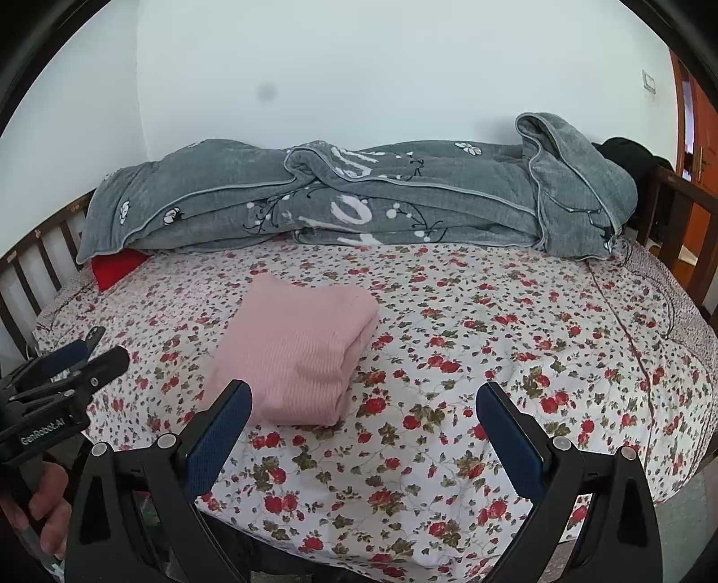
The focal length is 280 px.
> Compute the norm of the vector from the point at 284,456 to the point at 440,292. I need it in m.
Looks like 0.355m.
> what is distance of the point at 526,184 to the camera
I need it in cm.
About 53.2cm from the camera.
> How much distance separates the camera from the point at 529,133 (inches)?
Somewhere near 20.3in.
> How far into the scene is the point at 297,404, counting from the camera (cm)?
About 25.1cm from the camera.
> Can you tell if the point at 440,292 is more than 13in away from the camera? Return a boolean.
true
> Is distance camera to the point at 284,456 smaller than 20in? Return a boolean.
true
